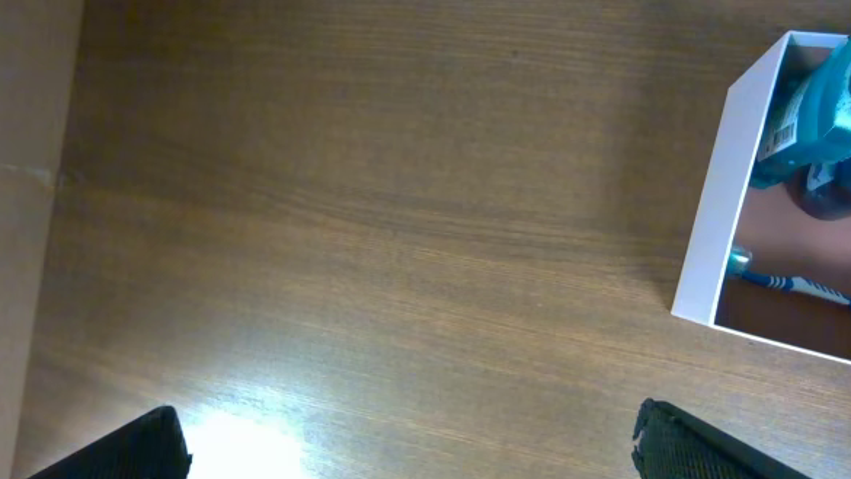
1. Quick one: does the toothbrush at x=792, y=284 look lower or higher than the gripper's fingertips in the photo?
Higher
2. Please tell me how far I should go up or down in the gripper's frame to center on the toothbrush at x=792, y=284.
Down 10.1 cm
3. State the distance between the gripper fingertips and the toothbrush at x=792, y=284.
About 39.4 cm
